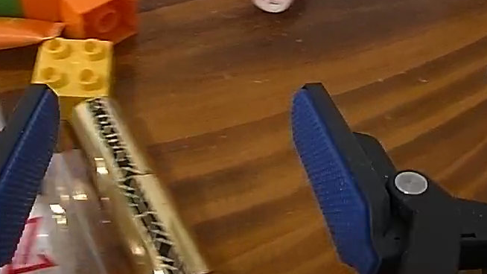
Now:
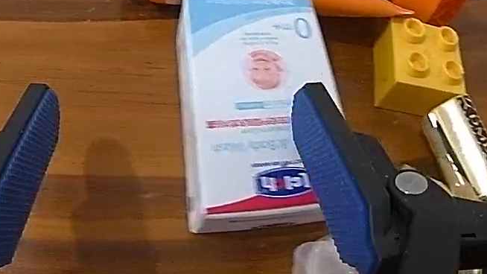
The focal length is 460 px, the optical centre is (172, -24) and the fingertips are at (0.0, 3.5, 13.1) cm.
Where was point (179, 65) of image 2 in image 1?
out of view
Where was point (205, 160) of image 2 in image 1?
out of view
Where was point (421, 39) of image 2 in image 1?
[64, 54]
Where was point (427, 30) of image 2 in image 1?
[69, 45]
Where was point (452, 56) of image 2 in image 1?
[96, 64]
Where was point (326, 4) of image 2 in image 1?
out of view
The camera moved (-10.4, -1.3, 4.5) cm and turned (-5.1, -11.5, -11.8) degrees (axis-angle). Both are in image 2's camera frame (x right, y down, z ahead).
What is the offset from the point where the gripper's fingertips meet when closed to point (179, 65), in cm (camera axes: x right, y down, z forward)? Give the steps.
Match in image 1: out of view, so can't triangulate
Estimated depth ≈ 14.9 cm
Right of the camera = (x − centre x) × depth ÷ focal length = (179 − 172) × 14.9 ÷ 460 = 0.2 cm
Down from the camera = (y − centre y) × depth ÷ focal length = (65 − (-24)) × 14.9 ÷ 460 = 2.9 cm
Offset = (right, down, depth) − fingertips = (0.2, 2.9, 14.9) − (0.0, 3.5, 13.1) = (0.2, -0.6, 1.8) cm
Is that point where the fingertips would close? no
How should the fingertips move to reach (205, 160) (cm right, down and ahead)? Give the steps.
Match in image 1: out of view, so can't triangulate
Estimated depth ≈ 11.3 cm
Right of the camera ≈ 0.9 cm
Down from the camera ≈ 4.8 cm
Offset = (right, down, depth) − fingertips = (0.9, 4.8, 11.3) − (0.0, 3.5, 13.1) = (0.9, 1.3, -1.8) cm
Is that point where the fingertips would close? yes
